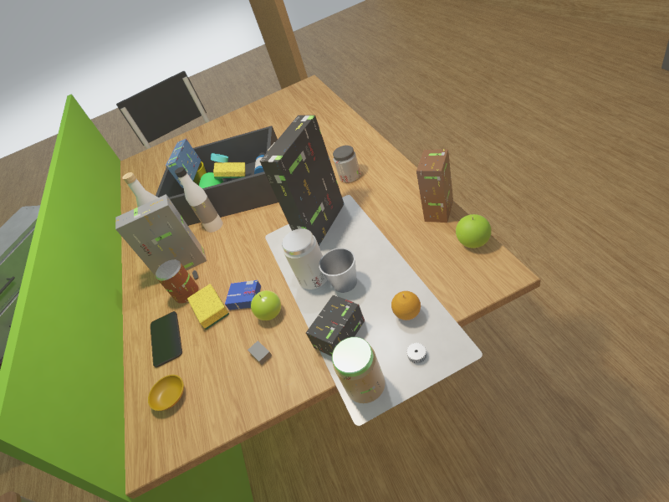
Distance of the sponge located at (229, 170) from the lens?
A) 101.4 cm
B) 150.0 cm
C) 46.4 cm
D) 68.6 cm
B

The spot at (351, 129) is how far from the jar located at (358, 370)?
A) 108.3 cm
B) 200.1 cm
A

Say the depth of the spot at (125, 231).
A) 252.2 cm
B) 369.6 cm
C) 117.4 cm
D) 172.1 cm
C

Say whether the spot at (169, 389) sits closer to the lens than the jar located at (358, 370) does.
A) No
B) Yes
A

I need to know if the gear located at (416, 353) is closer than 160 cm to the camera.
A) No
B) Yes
B

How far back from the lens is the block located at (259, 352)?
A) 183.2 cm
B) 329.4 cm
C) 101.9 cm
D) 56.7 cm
C

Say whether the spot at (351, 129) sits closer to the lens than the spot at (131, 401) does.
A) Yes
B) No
B

